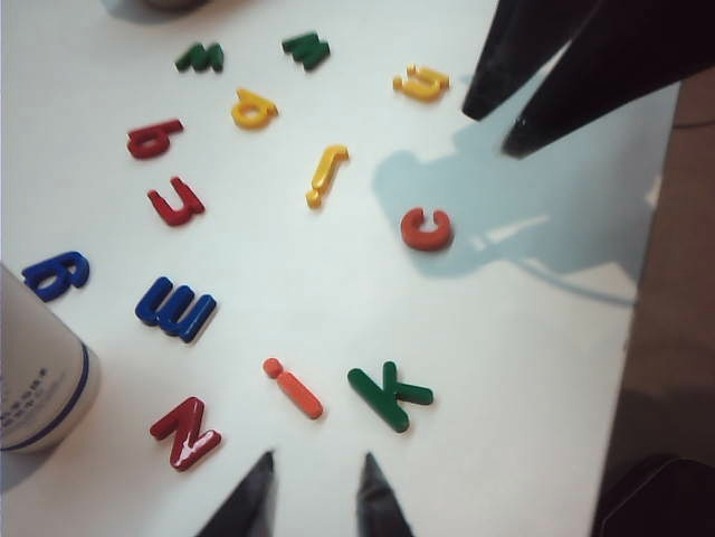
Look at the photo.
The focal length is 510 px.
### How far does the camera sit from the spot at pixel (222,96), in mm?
323 mm

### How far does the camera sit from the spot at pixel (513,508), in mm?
177 mm

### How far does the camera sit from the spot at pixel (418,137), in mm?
281 mm

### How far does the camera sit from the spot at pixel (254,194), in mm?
274 mm

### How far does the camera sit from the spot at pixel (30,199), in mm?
294 mm

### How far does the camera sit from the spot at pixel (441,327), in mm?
217 mm

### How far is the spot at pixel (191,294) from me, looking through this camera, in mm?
240 mm

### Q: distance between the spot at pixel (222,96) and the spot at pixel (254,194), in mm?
90 mm

